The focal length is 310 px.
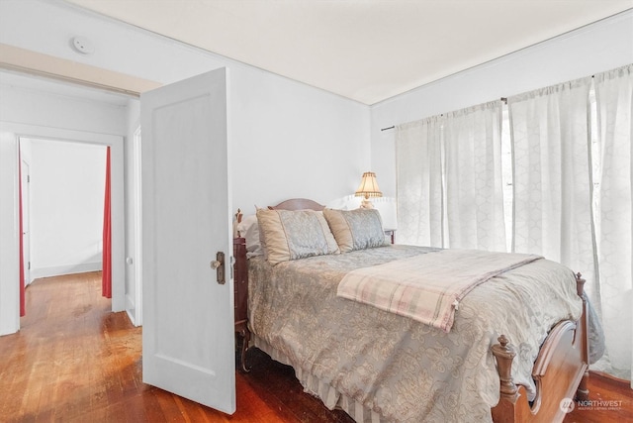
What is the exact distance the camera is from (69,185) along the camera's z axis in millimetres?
5730

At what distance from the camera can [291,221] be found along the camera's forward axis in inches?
92.5

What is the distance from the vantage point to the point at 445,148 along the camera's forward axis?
330cm

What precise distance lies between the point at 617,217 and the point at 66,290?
6.54 metres

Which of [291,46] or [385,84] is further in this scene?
[385,84]

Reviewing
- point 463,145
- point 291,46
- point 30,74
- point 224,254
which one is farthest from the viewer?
point 463,145

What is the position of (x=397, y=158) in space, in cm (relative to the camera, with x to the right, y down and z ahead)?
(100, -66, 378)

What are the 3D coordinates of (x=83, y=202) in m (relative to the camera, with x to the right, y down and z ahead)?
(-4.52, -0.17, 5.93)

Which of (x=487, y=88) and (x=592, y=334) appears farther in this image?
(x=487, y=88)

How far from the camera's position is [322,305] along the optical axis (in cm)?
180

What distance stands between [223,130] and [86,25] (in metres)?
1.41

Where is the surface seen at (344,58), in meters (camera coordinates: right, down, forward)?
(0.27, -1.44, 2.88)

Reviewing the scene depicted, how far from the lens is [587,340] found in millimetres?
1943

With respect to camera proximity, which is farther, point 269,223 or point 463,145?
point 463,145

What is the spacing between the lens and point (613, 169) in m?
2.28

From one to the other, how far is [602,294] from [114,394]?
3568mm

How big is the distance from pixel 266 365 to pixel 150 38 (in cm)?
274

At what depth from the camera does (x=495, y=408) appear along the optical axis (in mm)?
1109

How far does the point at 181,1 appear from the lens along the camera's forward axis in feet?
6.81

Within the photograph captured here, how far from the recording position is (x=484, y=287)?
141cm

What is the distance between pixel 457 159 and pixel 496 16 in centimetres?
131

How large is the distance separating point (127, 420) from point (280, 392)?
0.89 meters

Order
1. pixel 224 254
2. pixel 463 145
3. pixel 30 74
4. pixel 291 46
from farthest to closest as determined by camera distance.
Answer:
pixel 463 145, pixel 291 46, pixel 30 74, pixel 224 254
